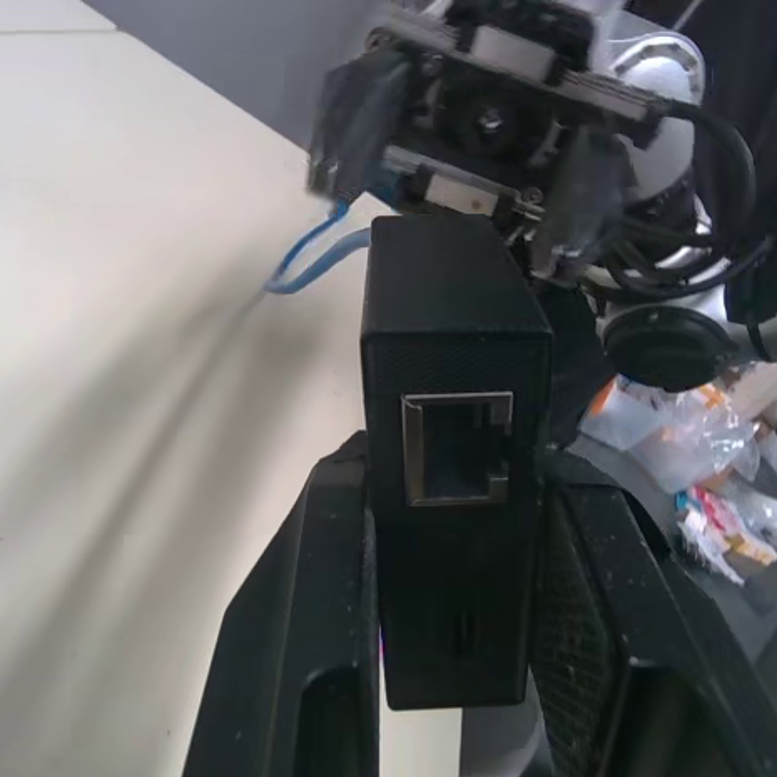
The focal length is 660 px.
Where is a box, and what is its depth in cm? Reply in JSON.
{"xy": [453, 483], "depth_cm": 7.7}
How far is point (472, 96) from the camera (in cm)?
16.4
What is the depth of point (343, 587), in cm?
6.5
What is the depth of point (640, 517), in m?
0.078
